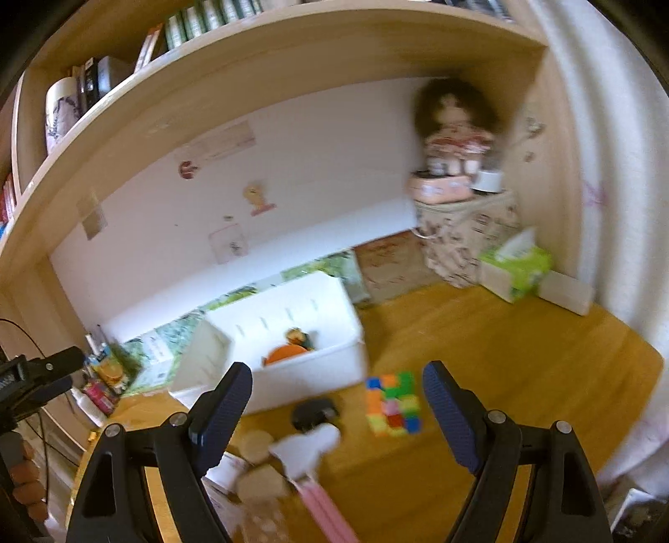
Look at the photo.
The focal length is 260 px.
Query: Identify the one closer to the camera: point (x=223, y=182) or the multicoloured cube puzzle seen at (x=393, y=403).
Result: That's the multicoloured cube puzzle seen at (x=393, y=403).
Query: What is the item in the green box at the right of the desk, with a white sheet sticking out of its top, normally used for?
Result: Wiping noses or hands
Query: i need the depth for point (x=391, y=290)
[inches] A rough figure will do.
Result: It's 21 inches away.
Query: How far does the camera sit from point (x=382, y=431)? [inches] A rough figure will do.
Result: It's 10 inches away.
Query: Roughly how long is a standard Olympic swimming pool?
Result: A standard Olympic swimming pool is 50 metres long.
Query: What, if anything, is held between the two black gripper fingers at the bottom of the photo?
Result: The gripper isn't holding anything.
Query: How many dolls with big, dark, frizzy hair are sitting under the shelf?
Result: One
